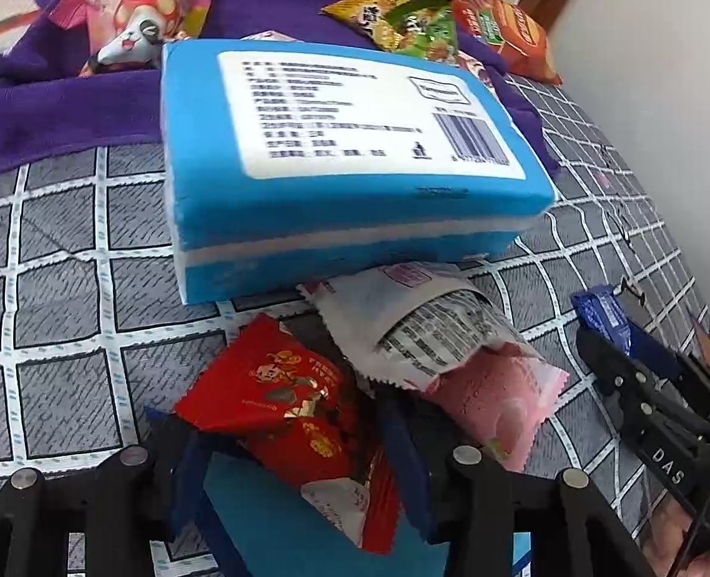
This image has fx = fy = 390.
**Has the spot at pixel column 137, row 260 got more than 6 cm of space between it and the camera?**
Yes.

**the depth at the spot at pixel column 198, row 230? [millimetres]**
The camera is 91 mm from the spot at pixel column 198, row 230.

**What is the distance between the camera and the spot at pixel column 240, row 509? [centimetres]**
It's about 10.0 cm away.

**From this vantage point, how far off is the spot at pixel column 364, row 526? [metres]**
Looks like 0.094 m.

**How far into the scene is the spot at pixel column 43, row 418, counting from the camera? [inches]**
Roughly 3.5 in.

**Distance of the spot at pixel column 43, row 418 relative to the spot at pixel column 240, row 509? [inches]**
2.8 in

